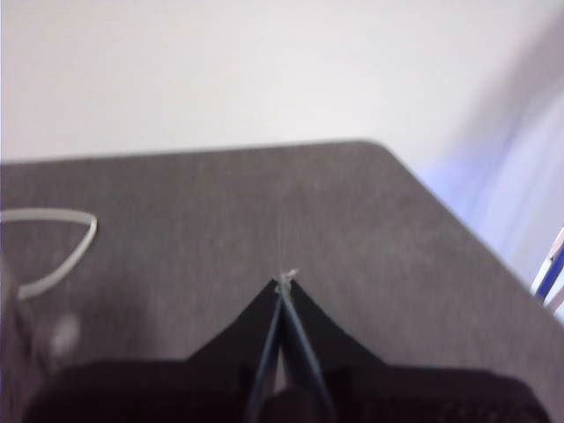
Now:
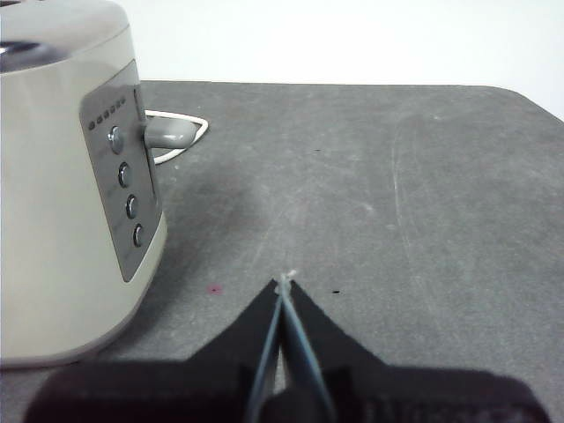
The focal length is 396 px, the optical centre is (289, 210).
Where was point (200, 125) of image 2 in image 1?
[88, 225]
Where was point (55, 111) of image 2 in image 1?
out of view
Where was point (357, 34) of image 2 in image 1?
[239, 105]
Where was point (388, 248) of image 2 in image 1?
hidden
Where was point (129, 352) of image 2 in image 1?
out of view
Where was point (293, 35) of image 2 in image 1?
[177, 108]
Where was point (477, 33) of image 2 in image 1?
[345, 98]
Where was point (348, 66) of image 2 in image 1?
[235, 132]
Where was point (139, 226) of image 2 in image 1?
out of view
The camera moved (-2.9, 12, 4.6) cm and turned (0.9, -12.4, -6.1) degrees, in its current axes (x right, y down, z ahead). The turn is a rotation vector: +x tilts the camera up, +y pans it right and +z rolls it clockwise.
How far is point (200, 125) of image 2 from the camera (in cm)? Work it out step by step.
Same point in image 1: (88, 225)
Lens distortion: small
Without the rotation = (88, 225) rotated by (-0.9, 12.4, 6.1) degrees = (186, 214)
Shift in y = 214 − 125 = 89 px
Pixels from centre = 214 − 210 = 4 px
Depth = (focal length × move down − pixels from centre × move ahead) ÷ shift = (396 × 12 − 4 × 4.6) ÷ 89 = (4752 − 18.4) ÷ 89 = 4733.6 ÷ 89 = 53.2 cm
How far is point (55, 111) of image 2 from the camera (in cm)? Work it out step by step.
Same point in image 1: out of view, so can't triangulate
Depth by eye ≈ 16.3 cm
